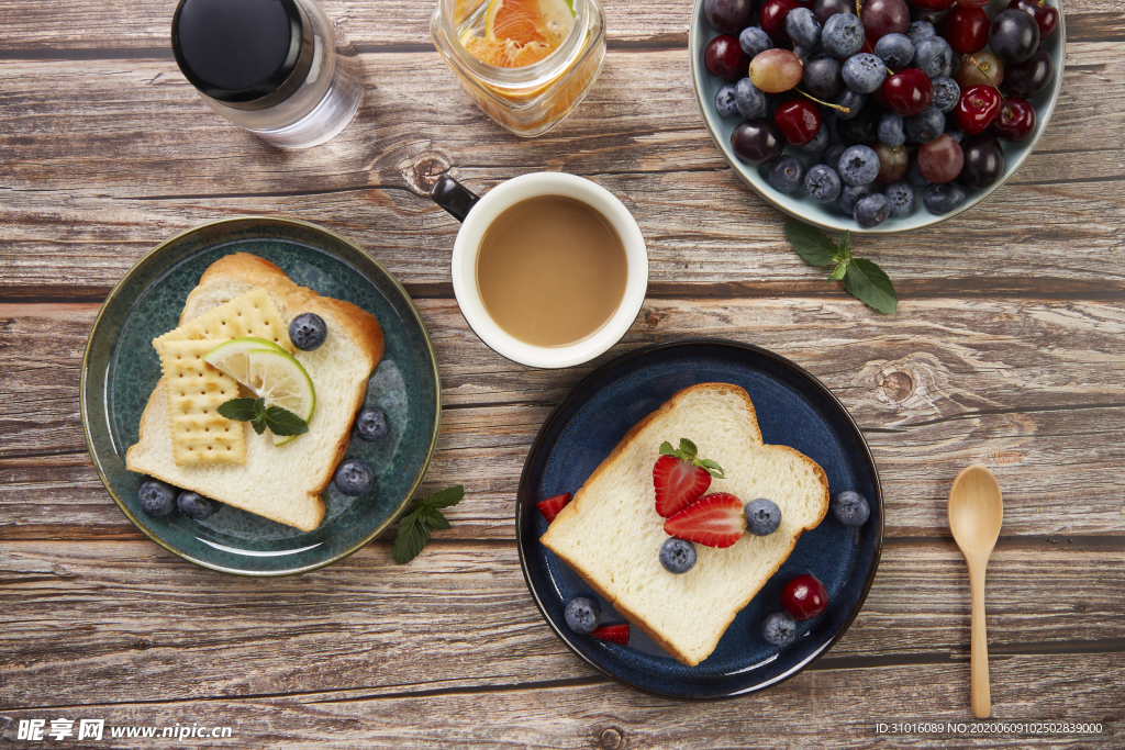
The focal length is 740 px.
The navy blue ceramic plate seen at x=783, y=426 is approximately 197 mm in width.
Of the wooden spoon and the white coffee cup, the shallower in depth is the white coffee cup.
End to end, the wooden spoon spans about 142 mm.
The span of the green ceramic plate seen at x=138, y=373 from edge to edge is 194 mm.
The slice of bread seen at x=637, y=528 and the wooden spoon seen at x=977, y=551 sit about 195 mm from each other.
